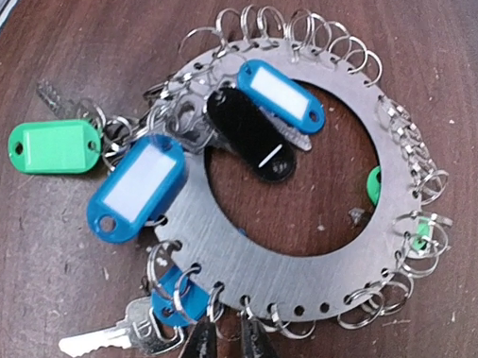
> If the photo were cut along a vertical line running between the green-tagged key @ <65, 145> and the blue tag @ <147, 179>, which piece would hold the green-tagged key @ <65, 145>, the left or right one?
Options: left | right
left
> If the robot turned its wrist camera as little as possible so that the blue tag @ <147, 179> just slipped out of view, would it turn left or right?
Options: left | right
right
> When handing tools across in bottom-to-top image order, which of the blue key @ <196, 298> or the green-tagged key @ <65, 145> passes over last?
Options: the blue key | the green-tagged key
the green-tagged key
> If a zoomed-in crop is centered on the blue key @ <196, 298> and I want it on the green-tagged key @ <65, 145> instead, which way do I slide the crop, left or right?
Options: right | left
left
> Trimming the picture strip by strip from its bottom, does the green-tagged key @ <65, 145> survive longer than the blue key @ <196, 298>?
Options: yes | no
yes
